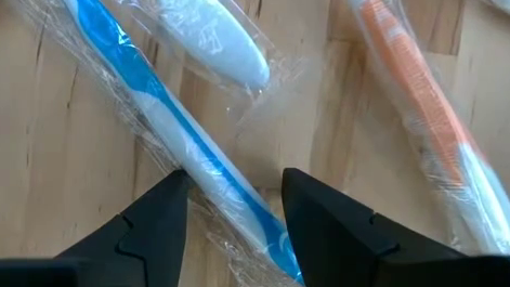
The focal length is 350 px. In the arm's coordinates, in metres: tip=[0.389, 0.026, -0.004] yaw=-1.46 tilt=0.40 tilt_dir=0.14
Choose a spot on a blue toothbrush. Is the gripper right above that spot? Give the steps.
Blue toothbrush: at (233, 195)
Where the gripper would land: (241, 180)
Offset right in the picture: about -0.003 m
Offset up in the picture: about -0.004 m
Picture right, in the arm's axes = (cos(yaw), sin(yaw)) = (cos(-1.46), sin(-1.46)) = (0.111, -0.994)
Picture up, in the arm's axes = (-sin(yaw), cos(yaw)) = (0.994, 0.111)
Move = offset right * picture right + offset up * picture up = -0.003 * (0.111, -0.994) + (-0.004) * (0.994, 0.111) = (-0.004, 0.003) m
Goal = tip + move = (0.389, 0.026) + (-0.004, 0.003) = (0.385, 0.029) m
Distance to move = sqrt((-0.004)^2 + 0.003^2) = 0.005 m
Lined up (within 0.02 m)? 0.005 < 0.02, so yes
